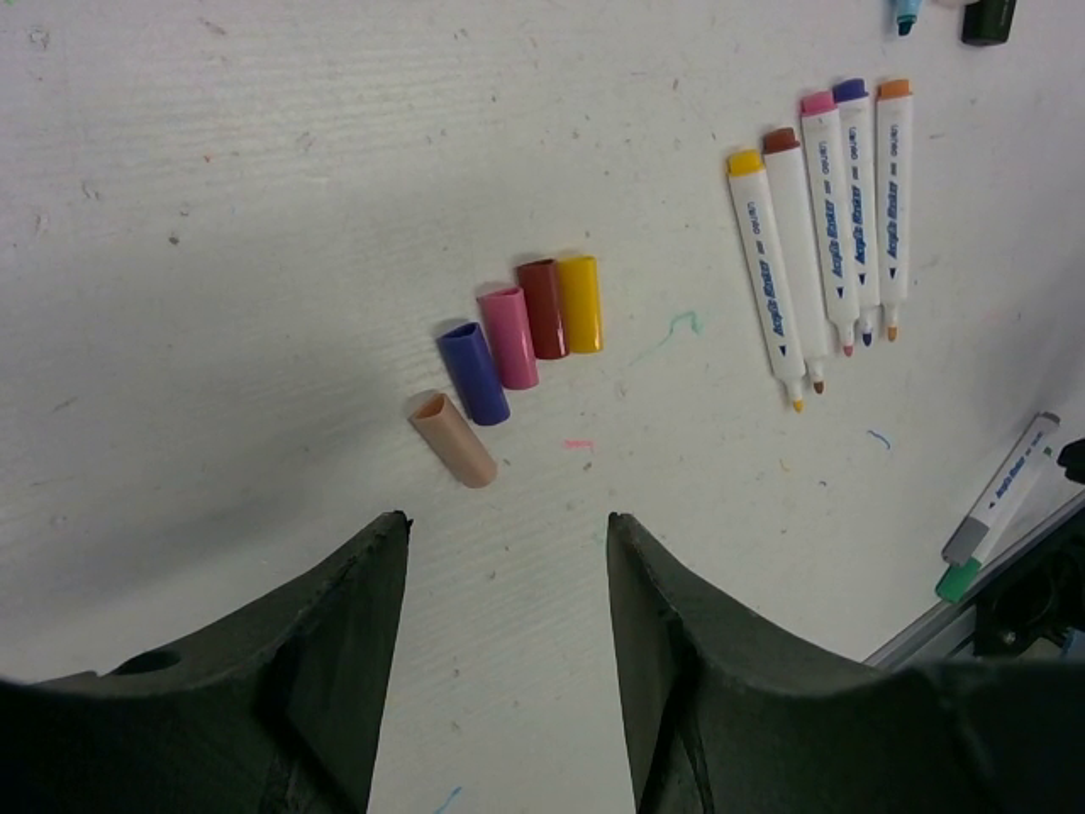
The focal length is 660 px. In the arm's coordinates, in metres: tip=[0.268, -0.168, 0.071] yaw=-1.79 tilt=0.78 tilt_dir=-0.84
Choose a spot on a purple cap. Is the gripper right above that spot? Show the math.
Purple cap: at (853, 89)
Spot straight below the gripper: (419, 449)
Offset right in the image ≈ 0.180 m
Offset up in the image ≈ 0.123 m
Image right, in the arm's axes = (cos(yaw), sin(yaw)) = (cos(-1.79), sin(-1.79)) = (-0.217, -0.976)
Image up, in the arm's axes = (-sin(yaw), cos(yaw)) = (0.976, -0.217)
Move = offset right * image right + offset up * image up = 0.180 * (-0.217, -0.976) + 0.123 * (0.976, -0.217) = (0.081, -0.202) m
Goal = tip + move = (0.268, -0.168) + (0.081, -0.202) = (0.349, -0.370) m
Length of the move = sqrt(0.081^2 + (-0.202)^2) = 0.218 m
Lined up (within 0.02 m)? 0.218 >= 0.02, so no
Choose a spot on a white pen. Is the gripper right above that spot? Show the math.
White pen: at (819, 109)
Spot straight below the gripper: (419, 449)
Offset right in the image ≈ 0.161 m
Offset up in the image ≈ 0.114 m
Image right, in the arm's axes = (cos(yaw), sin(yaw)) = (cos(-1.79), sin(-1.79)) = (-0.217, -0.976)
Image up, in the arm's axes = (-sin(yaw), cos(yaw)) = (0.976, -0.217)
Move = offset right * image right + offset up * image up = 0.161 * (-0.217, -0.976) + 0.114 * (0.976, -0.217) = (0.076, -0.182) m
Goal = tip + move = (0.268, -0.168) + (0.076, -0.182) = (0.344, -0.350) m
Length of the move = sqrt(0.076^2 + (-0.182)^2) = 0.197 m
Lined up (within 0.02 m)? 0.197 >= 0.02, so no
